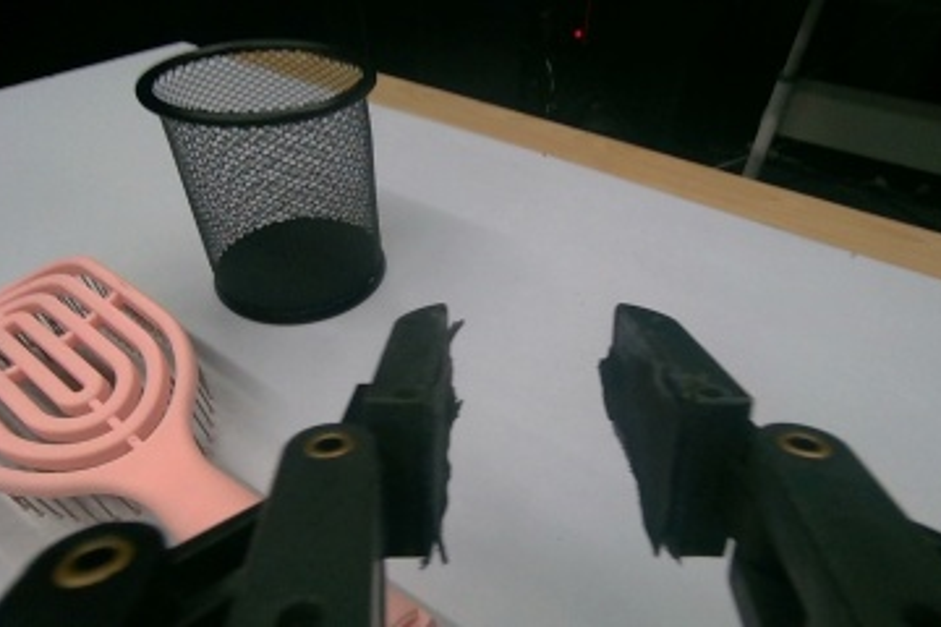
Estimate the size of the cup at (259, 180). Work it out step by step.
True size ≈ 12.1 cm
Edge pixels: (254, 43), (266, 319)
Size in the image = sqrt((266 - 254)^2 + (319 - 43)^2) = 276 px
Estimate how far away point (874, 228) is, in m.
0.372
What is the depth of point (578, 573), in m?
0.176
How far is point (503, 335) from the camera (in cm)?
25.7
